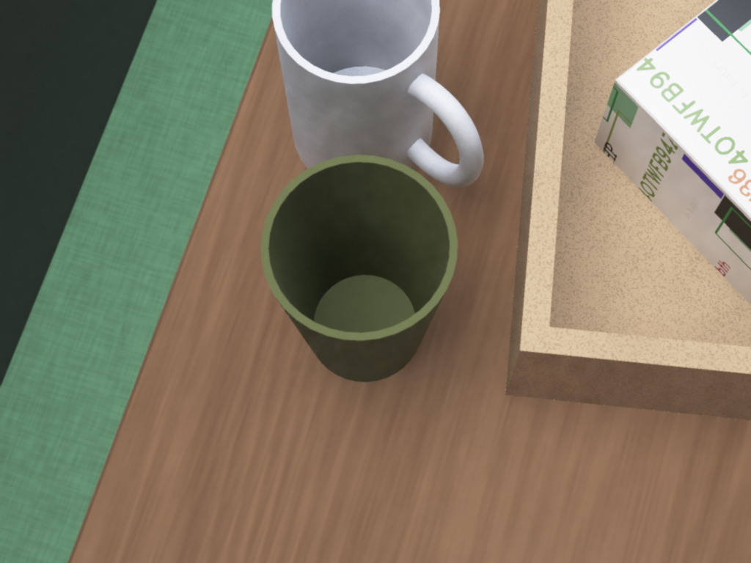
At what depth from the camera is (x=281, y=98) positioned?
0.657 meters

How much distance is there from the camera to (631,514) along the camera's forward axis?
594 millimetres

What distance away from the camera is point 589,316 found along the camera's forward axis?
0.619 metres

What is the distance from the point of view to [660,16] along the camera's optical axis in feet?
2.181

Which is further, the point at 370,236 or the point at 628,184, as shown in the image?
the point at 628,184

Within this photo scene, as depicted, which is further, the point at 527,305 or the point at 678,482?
the point at 678,482

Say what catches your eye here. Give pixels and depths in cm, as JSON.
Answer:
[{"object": "mug", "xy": [375, 100], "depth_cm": 55.0}]

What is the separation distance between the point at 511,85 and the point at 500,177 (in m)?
0.047

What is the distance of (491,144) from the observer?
0.649 meters

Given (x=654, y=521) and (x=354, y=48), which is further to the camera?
(x=354, y=48)

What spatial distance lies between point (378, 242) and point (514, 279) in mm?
73

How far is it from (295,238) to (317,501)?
12.0 centimetres

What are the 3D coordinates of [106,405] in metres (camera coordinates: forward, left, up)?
(1.341, 0.261, -0.120)

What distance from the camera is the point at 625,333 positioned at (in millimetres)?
616

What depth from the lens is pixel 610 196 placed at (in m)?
0.636

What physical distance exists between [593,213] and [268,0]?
2.984 ft

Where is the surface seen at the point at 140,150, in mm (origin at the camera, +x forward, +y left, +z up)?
(1424, 242, 135)

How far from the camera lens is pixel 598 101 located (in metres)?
0.651
